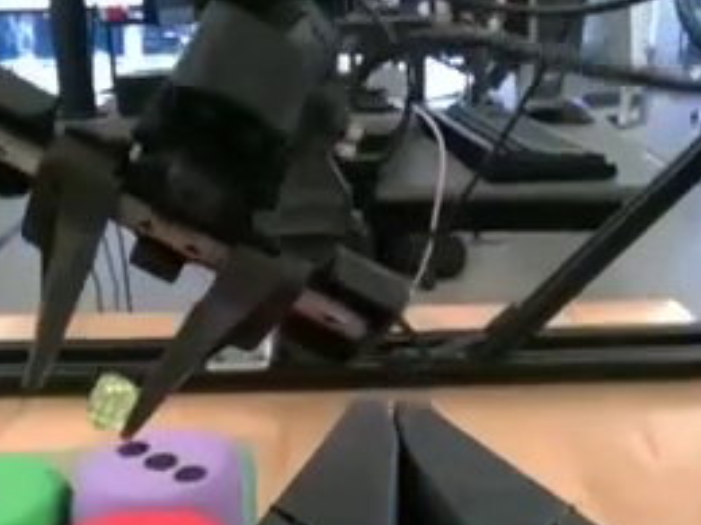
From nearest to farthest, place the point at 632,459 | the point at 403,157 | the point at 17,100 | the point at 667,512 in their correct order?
1. the point at 17,100
2. the point at 667,512
3. the point at 632,459
4. the point at 403,157

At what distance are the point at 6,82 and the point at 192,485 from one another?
0.21 meters

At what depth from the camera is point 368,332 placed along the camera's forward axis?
0.35m

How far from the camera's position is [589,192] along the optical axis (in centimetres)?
103.1

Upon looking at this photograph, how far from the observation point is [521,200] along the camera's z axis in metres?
1.04

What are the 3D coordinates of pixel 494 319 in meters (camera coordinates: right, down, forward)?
(0.115, 0.046, 0.712)

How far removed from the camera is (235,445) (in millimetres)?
463

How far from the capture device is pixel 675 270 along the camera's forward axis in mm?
3230

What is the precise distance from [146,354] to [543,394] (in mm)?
325

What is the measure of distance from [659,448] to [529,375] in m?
0.12

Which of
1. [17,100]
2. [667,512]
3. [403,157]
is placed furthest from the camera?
[403,157]

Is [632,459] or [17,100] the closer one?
[17,100]

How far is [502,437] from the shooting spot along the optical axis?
62.1cm

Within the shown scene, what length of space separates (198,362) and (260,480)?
0.29 m

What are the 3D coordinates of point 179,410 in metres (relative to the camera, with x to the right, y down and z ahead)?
(-0.131, 0.113, 0.661)

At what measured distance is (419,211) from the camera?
41.90 inches

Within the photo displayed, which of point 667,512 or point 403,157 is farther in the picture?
point 403,157

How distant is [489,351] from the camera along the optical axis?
703 millimetres

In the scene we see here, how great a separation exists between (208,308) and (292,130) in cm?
6.9

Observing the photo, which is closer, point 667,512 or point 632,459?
point 667,512

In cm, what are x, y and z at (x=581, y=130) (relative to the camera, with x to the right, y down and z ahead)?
(32.8, -18.9, 127.1)

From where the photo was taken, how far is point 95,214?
0.30 m

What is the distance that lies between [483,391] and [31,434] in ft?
1.13
